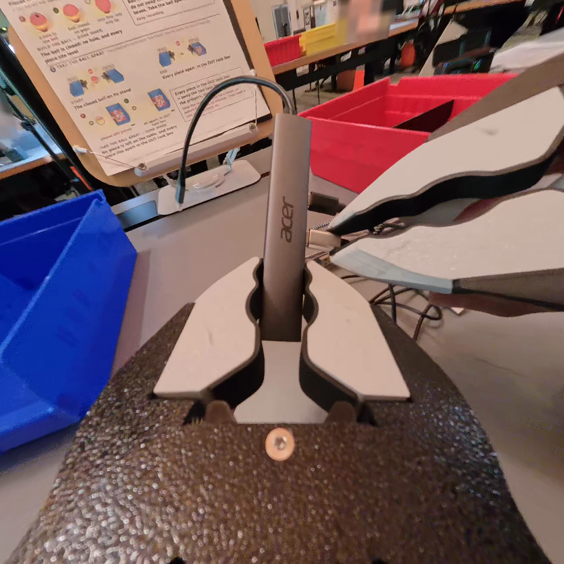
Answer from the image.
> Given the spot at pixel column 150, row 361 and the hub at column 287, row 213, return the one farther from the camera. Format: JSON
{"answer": "hub at column 287, row 213"}
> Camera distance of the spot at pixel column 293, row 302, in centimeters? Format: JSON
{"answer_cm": 11.6}
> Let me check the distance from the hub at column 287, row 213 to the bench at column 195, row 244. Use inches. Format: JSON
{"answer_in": 11.7}
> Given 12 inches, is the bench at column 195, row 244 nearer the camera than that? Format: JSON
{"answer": false}
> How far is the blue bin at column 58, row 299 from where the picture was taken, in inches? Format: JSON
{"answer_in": 7.8}
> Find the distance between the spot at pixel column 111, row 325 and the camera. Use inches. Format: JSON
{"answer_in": 10.4}
